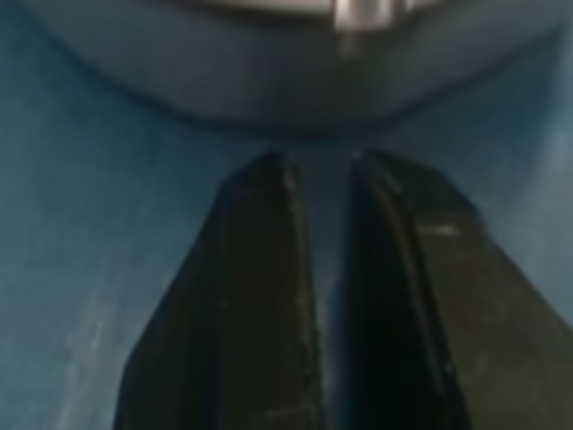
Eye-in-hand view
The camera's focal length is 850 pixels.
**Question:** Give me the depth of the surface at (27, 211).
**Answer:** 9.8 centimetres.

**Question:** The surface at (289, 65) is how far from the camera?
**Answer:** 8.5 centimetres.

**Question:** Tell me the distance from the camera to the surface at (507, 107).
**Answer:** 11.2 centimetres.

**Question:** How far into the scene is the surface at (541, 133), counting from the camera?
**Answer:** 11.1 centimetres.

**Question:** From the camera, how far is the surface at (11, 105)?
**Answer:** 10.4 centimetres.

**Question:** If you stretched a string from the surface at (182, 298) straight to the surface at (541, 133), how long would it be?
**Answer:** 5.8 centimetres.

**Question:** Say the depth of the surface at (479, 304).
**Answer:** 7.3 centimetres.

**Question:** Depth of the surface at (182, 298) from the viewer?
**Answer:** 7.7 centimetres.

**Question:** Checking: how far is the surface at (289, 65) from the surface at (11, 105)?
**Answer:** 4.1 centimetres.

